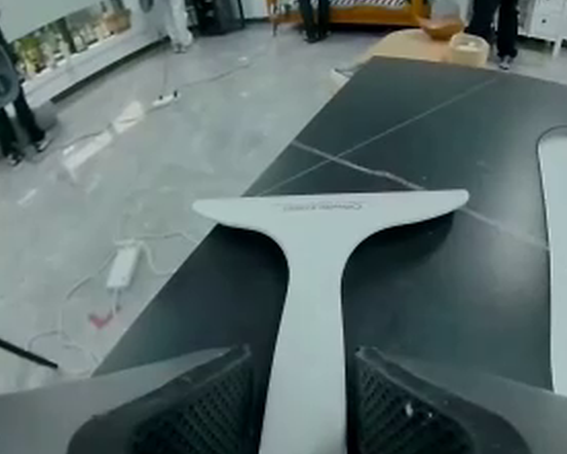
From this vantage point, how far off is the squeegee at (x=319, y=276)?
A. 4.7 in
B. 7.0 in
A
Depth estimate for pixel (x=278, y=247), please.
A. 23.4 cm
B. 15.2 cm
B
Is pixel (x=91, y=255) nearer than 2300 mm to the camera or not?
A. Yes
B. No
A
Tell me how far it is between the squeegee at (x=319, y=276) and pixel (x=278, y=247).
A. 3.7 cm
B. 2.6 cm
A
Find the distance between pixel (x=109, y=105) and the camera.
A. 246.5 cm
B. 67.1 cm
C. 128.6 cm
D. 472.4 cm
A
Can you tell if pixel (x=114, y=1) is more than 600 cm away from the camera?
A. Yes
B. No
B
